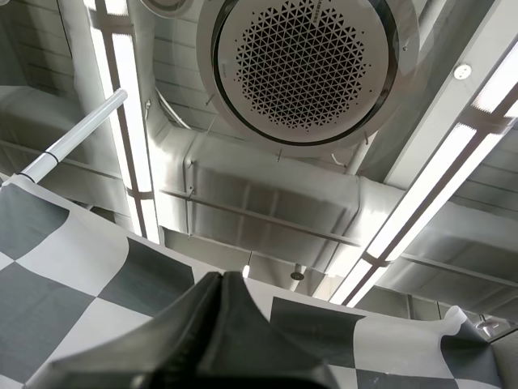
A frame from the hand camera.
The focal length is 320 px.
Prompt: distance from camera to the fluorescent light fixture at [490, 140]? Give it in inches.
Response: 48.3

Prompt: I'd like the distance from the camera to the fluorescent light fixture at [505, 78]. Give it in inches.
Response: 42.6

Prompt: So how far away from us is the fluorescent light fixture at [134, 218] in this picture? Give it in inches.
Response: 92.3

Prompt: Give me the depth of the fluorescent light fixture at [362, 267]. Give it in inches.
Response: 71.0

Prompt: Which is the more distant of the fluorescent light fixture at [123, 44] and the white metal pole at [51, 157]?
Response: fluorescent light fixture

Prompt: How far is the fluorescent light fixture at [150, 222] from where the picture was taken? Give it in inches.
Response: 93.3

